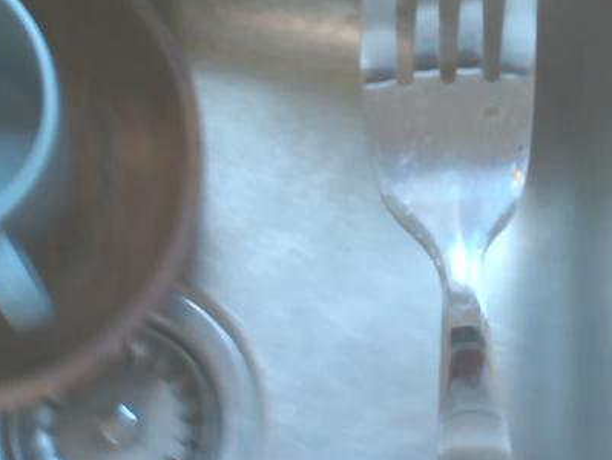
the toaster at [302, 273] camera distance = not visible
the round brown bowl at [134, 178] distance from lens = 35.2 cm
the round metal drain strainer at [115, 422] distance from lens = 35.6 cm
